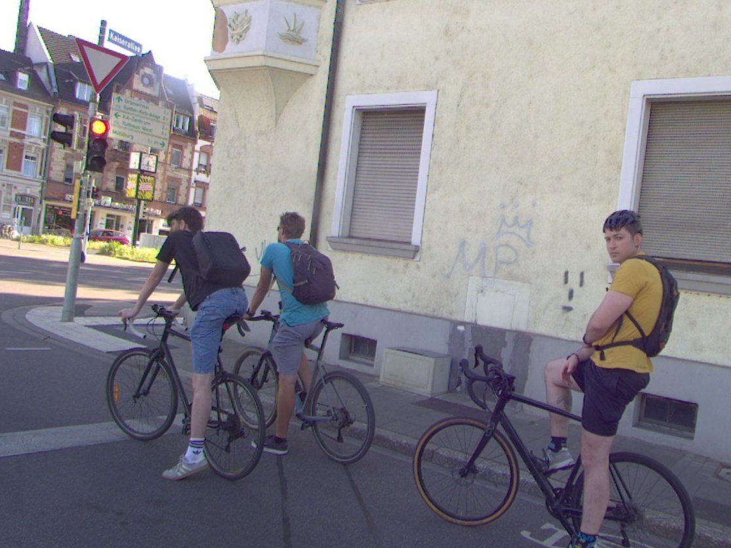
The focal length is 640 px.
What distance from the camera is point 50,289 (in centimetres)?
1616

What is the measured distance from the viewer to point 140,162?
115 ft

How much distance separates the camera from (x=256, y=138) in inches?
401

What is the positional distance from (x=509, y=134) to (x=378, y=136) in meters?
2.12

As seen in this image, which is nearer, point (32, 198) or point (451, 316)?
point (451, 316)

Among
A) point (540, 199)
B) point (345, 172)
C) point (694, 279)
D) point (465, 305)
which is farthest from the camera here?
point (345, 172)

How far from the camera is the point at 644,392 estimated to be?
10.9 feet

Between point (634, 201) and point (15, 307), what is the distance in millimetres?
10824

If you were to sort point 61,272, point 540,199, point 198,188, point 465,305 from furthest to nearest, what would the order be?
point 198,188, point 61,272, point 465,305, point 540,199

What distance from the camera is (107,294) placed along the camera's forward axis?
54.9 feet

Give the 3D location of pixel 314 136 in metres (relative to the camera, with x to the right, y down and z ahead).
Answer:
(-0.70, -1.89, 9.42)

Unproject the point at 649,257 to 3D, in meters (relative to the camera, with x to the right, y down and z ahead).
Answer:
(1.57, -0.09, 3.36)

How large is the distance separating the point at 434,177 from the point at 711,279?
11.7 ft

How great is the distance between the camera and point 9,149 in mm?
56878

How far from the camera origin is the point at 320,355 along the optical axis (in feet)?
17.2

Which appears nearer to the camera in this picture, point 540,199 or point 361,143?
point 540,199

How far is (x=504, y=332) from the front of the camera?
7.25m

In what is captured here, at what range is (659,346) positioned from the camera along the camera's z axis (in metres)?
3.26

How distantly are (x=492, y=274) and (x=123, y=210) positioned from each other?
199 ft

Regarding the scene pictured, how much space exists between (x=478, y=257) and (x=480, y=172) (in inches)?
39.1

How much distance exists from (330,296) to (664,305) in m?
2.61

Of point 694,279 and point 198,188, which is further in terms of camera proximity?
point 198,188

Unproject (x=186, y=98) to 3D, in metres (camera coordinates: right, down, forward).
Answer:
(-18.69, -18.00, 72.02)
